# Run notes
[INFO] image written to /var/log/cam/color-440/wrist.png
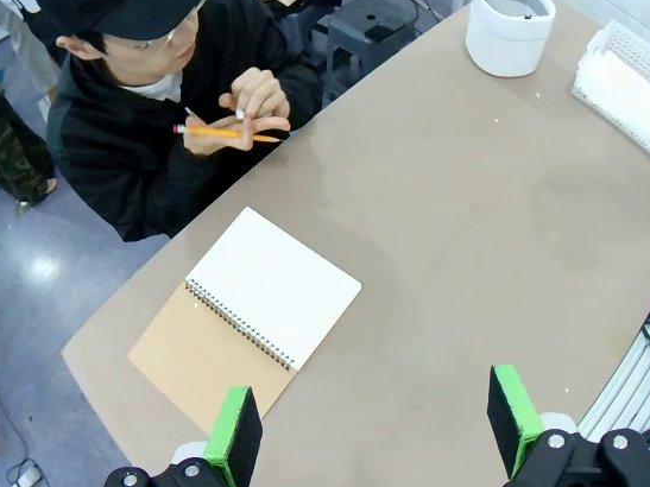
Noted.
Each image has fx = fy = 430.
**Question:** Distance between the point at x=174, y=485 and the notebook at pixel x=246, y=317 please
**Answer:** 486 millimeters

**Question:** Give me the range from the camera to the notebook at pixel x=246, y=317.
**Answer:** 564 millimeters.

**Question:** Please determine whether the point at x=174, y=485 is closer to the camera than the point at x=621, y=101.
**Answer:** Yes

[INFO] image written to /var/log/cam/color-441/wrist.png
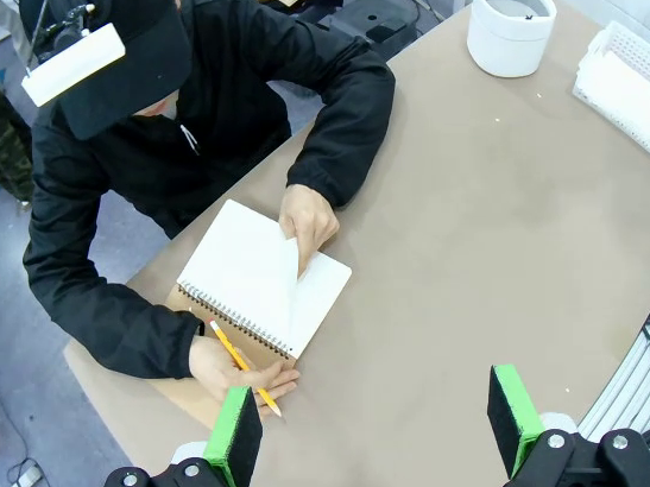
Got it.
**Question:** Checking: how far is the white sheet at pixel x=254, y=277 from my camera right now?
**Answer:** 585 millimeters or so.

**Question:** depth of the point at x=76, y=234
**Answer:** I'd estimate 560 millimeters.

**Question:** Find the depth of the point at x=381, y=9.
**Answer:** 1462 millimeters, roughly.

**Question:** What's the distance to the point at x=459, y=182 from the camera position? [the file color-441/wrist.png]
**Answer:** Close to 608 millimeters.

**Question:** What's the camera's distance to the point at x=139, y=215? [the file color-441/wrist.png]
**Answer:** It's about 1676 millimeters away.

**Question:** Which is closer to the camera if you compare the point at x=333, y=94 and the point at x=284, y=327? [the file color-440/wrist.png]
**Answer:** The point at x=284, y=327 is closer to the camera.

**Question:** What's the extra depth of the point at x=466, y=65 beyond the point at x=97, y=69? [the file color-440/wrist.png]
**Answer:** Roughly 169 millimeters.

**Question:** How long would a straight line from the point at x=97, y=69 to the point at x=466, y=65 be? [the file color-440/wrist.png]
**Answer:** I'd say 606 millimeters.

